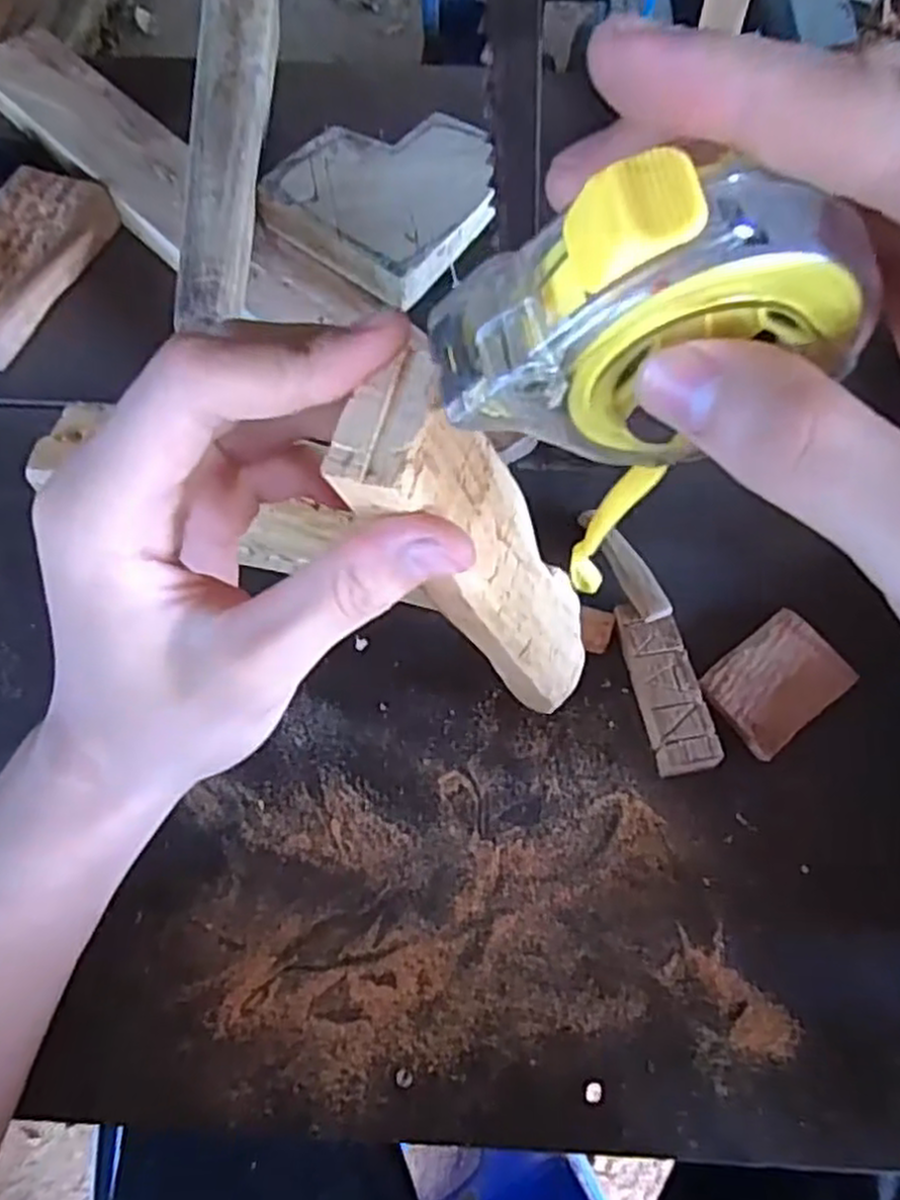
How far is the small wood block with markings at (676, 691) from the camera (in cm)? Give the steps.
Endpoints: (631, 607), (683, 775)
Real size ≈ 7.7 cm
Size in pixels = √((683 - 631)² + (775 - 607)²) = 176 px
Focal length ≈ 770 px
Distance from the camera = focal length × real size / size in pixels = 770 × 7.7 / 176 = 33.7 cm
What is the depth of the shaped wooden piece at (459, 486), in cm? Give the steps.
Endpoints: (362, 386), (566, 702)
Real size ≈ 11.7 cm
Size in pixels = √((566 - 362)² + (702 - 386)²) = 376 px
Distance from the camera = focal length × real size / size in pixels = 770 × 11.7 / 376 = 24.0 cm
